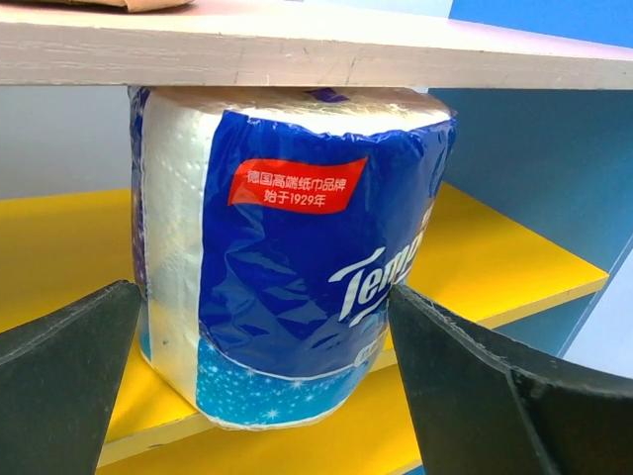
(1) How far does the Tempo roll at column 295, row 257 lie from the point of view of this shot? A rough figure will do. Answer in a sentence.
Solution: The Tempo roll at column 295, row 257 lies at roughly 12 centimeters from the camera.
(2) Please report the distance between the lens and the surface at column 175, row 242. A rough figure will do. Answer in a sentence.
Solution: The surface at column 175, row 242 sits 12 centimeters from the camera.
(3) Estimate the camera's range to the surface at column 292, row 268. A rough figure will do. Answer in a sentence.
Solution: The surface at column 292, row 268 has a depth from the camera of 12 centimeters.
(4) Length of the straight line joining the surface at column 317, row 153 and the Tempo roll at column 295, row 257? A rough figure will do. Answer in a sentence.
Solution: As the crow flies, the surface at column 317, row 153 to the Tempo roll at column 295, row 257 is 3 centimeters.
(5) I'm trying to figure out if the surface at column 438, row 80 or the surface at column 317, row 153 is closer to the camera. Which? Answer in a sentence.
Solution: When the surface at column 438, row 80 and the surface at column 317, row 153 are compared by distance to the camera, the closer is the surface at column 317, row 153.
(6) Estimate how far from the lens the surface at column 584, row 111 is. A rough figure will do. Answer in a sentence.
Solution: Seen from the camera, the surface at column 584, row 111 lies at a depth of 30 centimeters.
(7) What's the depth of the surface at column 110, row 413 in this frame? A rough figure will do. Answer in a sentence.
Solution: The estimated depth of the surface at column 110, row 413 from the camera is 12 centimeters.
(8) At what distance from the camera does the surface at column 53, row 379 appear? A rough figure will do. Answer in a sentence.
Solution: The camera is separated from the surface at column 53, row 379 by 9 centimeters.
